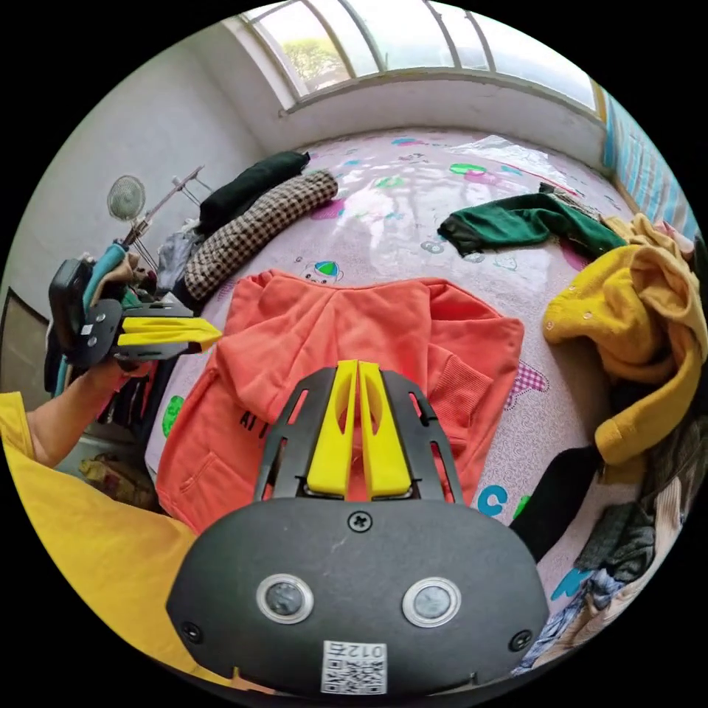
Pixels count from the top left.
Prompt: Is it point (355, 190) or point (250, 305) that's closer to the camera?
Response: Point (250, 305).

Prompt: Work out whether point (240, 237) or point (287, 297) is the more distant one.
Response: Point (240, 237).

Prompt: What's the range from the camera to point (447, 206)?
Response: About 42.8 centimetres.

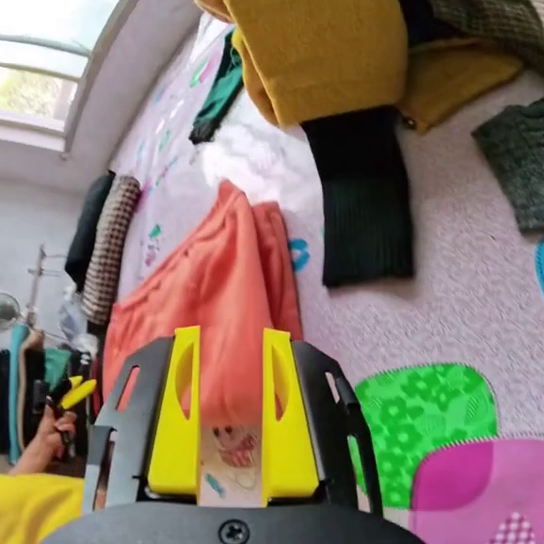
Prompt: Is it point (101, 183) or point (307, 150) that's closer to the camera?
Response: Point (307, 150).

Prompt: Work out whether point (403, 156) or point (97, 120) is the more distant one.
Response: Point (97, 120).

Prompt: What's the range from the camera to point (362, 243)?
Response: About 26.3 centimetres.

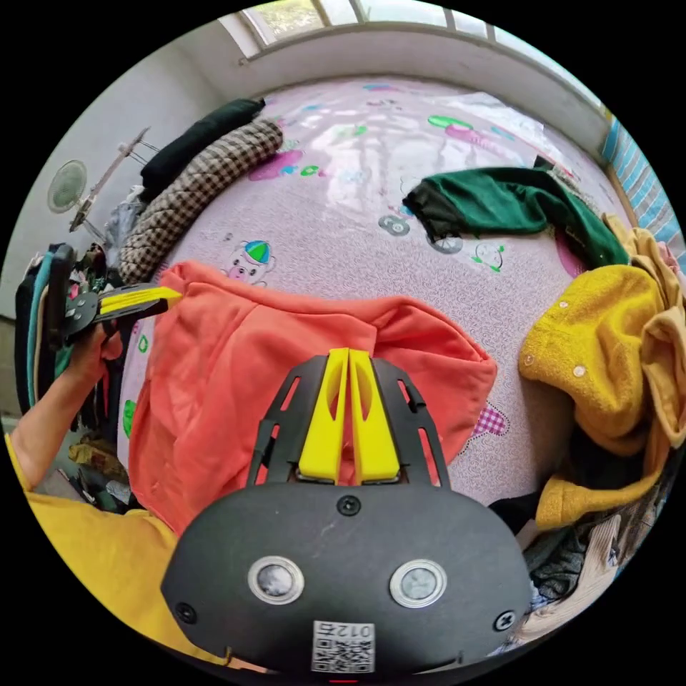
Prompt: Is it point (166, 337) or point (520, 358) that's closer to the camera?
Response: Point (520, 358).

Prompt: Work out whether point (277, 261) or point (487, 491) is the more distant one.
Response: Point (277, 261).

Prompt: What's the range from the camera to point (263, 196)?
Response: About 34.2 centimetres.

